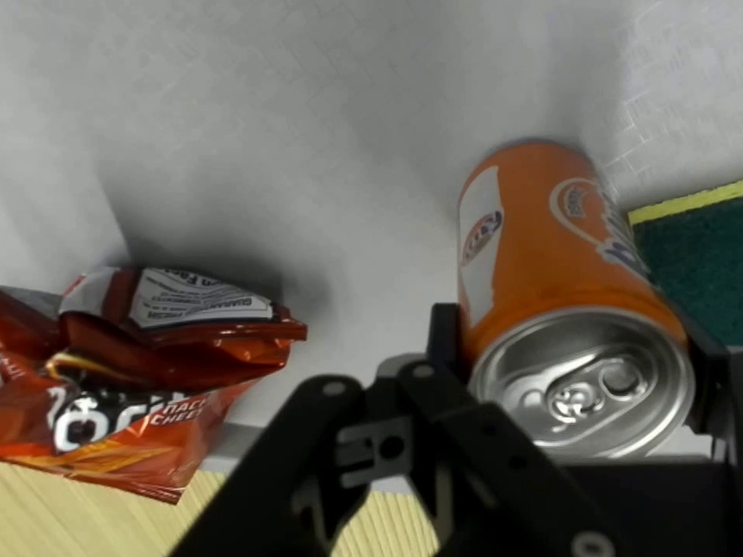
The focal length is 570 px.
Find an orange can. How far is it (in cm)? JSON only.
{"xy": [572, 331], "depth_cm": 13.3}
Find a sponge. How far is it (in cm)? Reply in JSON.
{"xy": [737, 240], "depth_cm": 21.1}
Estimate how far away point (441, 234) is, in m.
0.22
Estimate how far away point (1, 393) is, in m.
0.18
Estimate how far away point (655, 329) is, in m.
0.13
